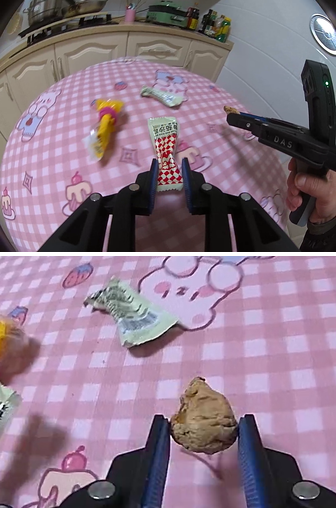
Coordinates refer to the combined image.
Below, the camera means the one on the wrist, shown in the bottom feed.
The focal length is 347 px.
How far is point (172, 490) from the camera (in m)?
0.149
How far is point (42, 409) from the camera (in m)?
0.194
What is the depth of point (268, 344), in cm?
19.7
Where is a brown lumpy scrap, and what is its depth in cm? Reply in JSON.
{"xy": [203, 418], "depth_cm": 12.1}
